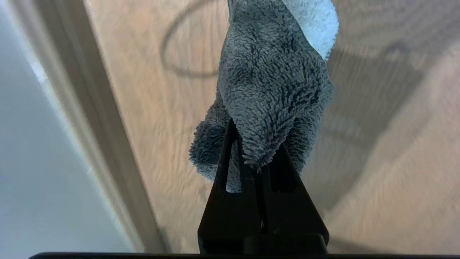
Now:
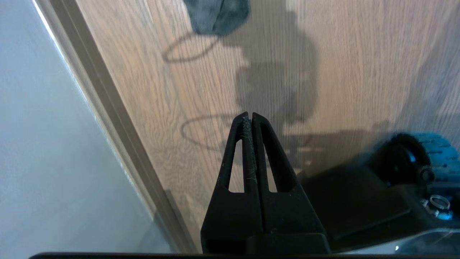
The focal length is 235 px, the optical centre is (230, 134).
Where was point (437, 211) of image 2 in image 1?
out of view
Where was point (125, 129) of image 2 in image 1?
[122, 173]
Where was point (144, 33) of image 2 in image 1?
[173, 82]
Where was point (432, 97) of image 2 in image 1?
out of view
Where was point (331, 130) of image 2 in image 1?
[371, 245]
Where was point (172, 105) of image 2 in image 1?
[187, 163]
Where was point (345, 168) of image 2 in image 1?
out of view
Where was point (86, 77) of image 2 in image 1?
[79, 124]
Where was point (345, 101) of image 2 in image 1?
[407, 229]
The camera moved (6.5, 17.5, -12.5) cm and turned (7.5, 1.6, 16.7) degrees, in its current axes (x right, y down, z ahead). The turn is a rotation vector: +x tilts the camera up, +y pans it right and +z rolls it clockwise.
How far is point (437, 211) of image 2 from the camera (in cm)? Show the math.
Match in image 1: out of view, so can't triangulate
Estimated depth ~ 32.9 cm
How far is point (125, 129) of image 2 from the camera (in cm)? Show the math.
Match in image 1: (122, 173)
Lens distortion: small
Without the rotation = (122, 173) rotated by (-7.5, -1.6, -16.7) degrees = (131, 238)
Parallax in y = 238 - 129 = 109 px
Pixels from centre = 238 - 134 = 104 px
Depth = (focal length * move down - pixels from centre * move ahead) / parallax = (235 * 17.5 - 104 * (-12.5)) / 109 = (4112.5 - (-1300)) / 109 = 5412.5 / 109 = 49.7 cm
